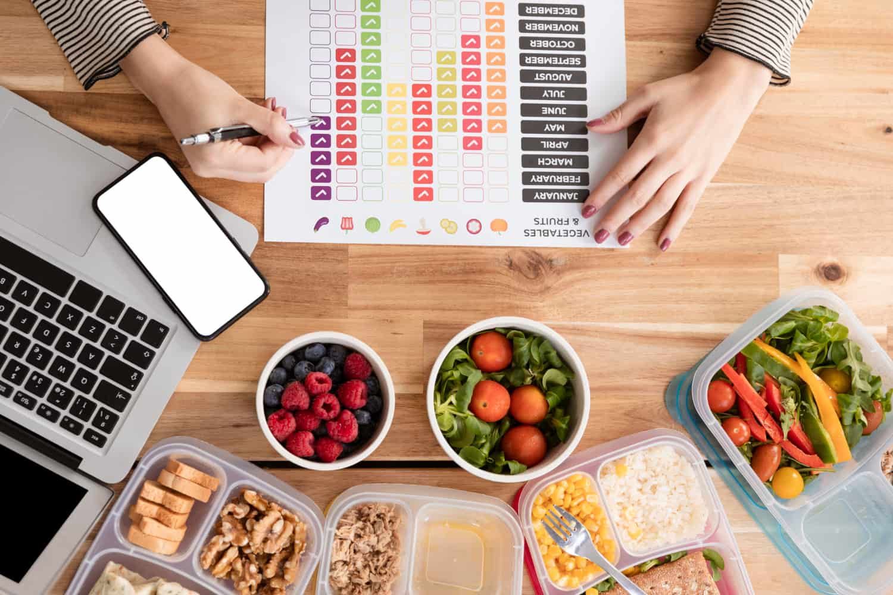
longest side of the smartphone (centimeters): 14.8
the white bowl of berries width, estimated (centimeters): 11.2
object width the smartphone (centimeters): 7.2
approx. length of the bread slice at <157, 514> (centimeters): 4.4
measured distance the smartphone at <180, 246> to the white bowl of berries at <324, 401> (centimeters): 17.2
